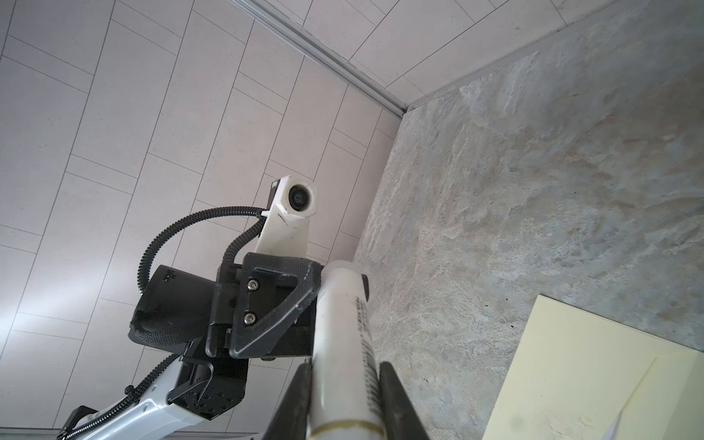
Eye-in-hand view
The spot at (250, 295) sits 0.17 m from the camera.
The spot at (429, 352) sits 0.39 m from the camera.
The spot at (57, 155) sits 0.51 m from the camera.
